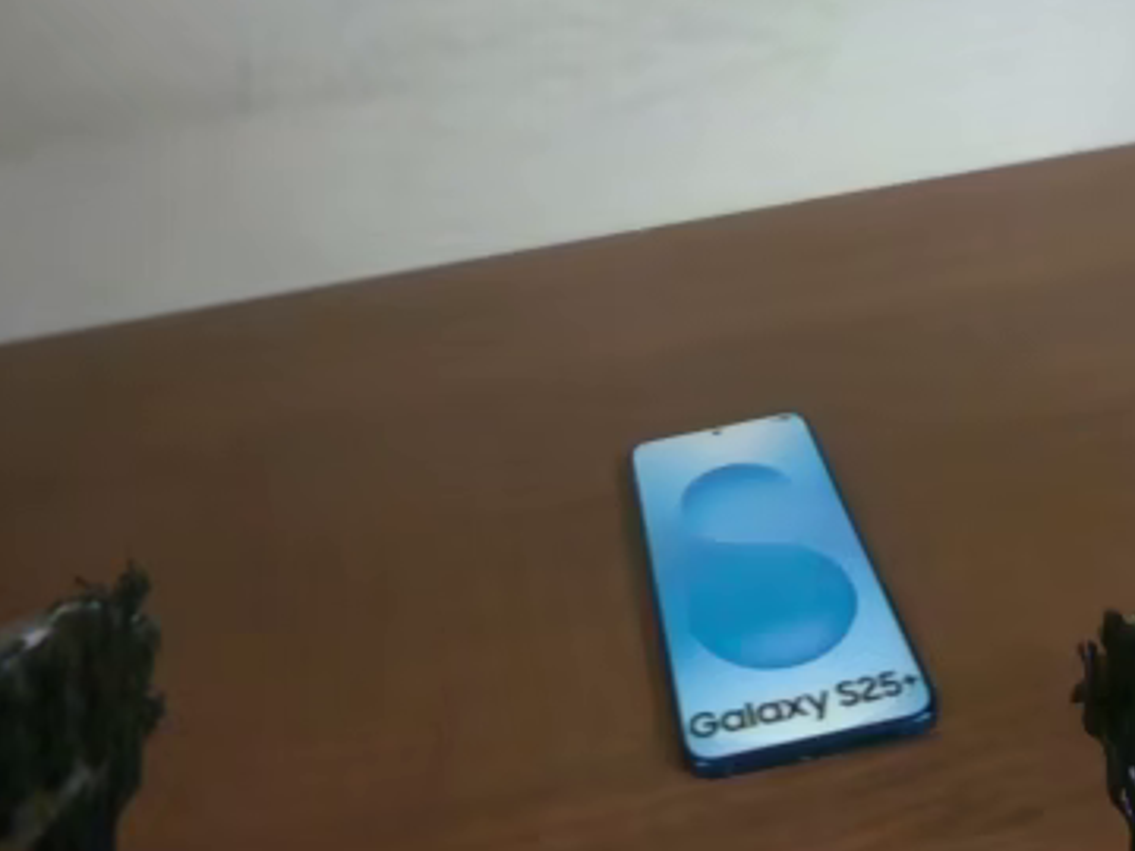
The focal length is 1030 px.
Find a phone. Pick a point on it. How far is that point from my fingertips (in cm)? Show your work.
Where the fingertips would meet: pixel (631, 658), depth: about 9.5 cm
Phone: pixel (799, 672), depth: about 31.6 cm
Forward = object depth - fingertip depth = 31.6 - 9.5 = 22.1 cm
Right of the fingertips: about 5.0 cm
Down from the fingertips: about 8.3 cm
Total distance = sqrt(forward^2 + right^2 + down^2) = sqrt(22.1^2 + 5.0^2 + 8.3^2) = 24.1 cm
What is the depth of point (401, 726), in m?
0.328
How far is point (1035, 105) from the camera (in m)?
0.635
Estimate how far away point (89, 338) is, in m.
0.631
